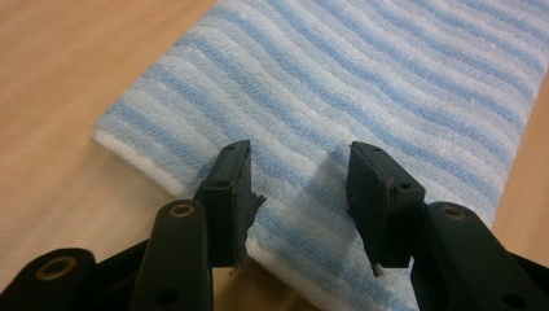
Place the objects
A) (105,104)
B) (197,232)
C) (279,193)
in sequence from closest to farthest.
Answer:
(197,232)
(279,193)
(105,104)

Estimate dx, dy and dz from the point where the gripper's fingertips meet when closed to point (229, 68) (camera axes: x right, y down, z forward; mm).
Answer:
(-28, -44, 5)

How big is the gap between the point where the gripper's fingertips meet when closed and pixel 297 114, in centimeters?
2.5

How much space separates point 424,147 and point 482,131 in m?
0.043

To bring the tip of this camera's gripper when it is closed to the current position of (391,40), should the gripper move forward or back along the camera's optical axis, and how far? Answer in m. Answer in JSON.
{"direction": "forward", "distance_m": 0.037}

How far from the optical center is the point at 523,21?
0.168 m

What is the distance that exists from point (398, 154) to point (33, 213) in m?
0.146

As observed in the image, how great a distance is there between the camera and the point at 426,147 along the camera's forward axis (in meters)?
0.122

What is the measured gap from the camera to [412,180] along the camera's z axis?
2.98 inches

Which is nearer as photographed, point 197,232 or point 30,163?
point 197,232

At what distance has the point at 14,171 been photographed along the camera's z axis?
0.108m

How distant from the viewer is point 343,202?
10.1 cm

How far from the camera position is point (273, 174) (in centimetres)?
10.3

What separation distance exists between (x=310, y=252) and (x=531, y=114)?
6.10 inches

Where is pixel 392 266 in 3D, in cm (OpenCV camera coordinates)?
(3.3, 3.1, 7.8)

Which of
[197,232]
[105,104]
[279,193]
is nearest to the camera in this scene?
[197,232]

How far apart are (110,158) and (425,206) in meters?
0.115

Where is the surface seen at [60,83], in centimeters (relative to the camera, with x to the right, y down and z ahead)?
(-9.4, -3.2, 12.2)

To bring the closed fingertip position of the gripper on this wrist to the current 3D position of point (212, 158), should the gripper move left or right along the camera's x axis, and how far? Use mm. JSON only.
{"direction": "left", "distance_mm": 32}

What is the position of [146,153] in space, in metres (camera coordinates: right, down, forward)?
(-0.045, -0.001, 0.100)

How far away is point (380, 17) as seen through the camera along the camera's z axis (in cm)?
15.6

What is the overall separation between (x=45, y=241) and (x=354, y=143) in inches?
4.65

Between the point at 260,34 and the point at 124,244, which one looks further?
the point at 260,34

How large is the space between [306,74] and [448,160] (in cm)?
7.2

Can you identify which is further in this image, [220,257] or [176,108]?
[176,108]

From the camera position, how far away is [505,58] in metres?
0.156

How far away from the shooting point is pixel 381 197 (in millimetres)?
77
